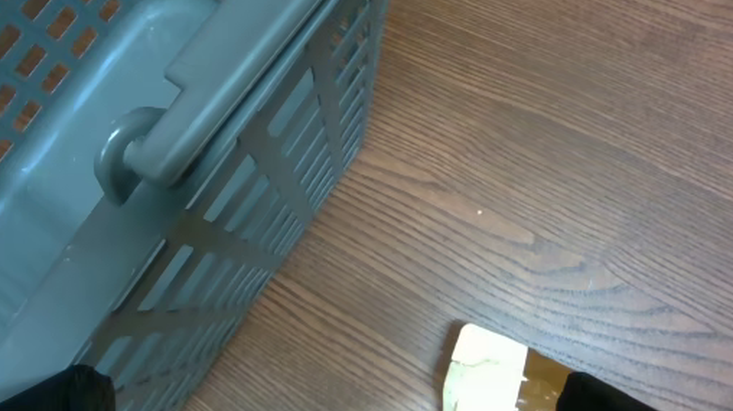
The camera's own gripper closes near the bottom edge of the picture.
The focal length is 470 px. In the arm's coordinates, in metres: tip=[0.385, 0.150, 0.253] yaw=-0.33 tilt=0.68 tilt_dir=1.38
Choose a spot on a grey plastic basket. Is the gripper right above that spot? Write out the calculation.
Grey plastic basket: at (104, 55)
Spot straight below the gripper: (366, 349)
Offset right in the picture ≈ -0.215 m
Offset up in the picture ≈ 0.237 m
Picture right, in the arm's axes = (cos(yaw), sin(yaw)) = (cos(-0.33), sin(-0.33)) = (0.946, -0.324)
Picture up, in the arm's axes = (-sin(yaw), cos(yaw)) = (0.324, 0.946)
Move = offset right × picture right + offset up × picture up = -0.215 × (0.946, -0.324) + 0.237 × (0.324, 0.946) = (-0.127, 0.294) m
New position = tip + move = (0.385, 0.150) + (-0.127, 0.294) = (0.258, 0.444) m
Distance to move = √((-0.127)² + 0.294²) = 0.320 m
Lined up (within 0.02 m)? 0.320 ≥ 0.02, so no
